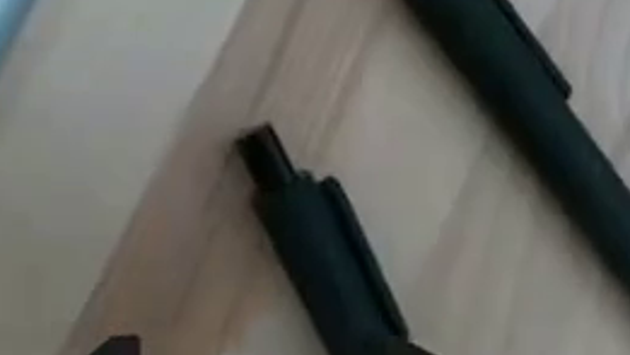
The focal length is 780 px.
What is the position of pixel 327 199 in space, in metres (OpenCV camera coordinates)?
(0.001, 0.003, 0.118)

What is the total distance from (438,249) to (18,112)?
70 mm

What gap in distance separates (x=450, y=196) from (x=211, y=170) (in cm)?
4.0

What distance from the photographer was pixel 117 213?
11.0 centimetres

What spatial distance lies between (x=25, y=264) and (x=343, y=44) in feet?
0.19

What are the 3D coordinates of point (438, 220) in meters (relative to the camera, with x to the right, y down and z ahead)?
(0.019, 0.007, 0.131)

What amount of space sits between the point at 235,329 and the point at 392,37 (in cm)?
5.2

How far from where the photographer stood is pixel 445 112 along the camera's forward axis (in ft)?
0.43

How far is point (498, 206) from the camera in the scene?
0.446ft

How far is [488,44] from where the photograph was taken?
127mm

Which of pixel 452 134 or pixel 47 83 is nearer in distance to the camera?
pixel 47 83

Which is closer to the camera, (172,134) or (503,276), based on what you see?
(172,134)

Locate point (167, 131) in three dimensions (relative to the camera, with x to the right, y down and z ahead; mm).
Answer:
(-22, -7, 113)

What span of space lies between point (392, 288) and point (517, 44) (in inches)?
1.67

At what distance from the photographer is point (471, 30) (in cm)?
12.6

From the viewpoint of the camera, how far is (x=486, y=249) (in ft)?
0.44

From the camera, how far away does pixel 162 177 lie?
11.3 cm

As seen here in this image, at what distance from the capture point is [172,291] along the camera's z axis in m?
0.11

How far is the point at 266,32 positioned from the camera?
0.391 ft
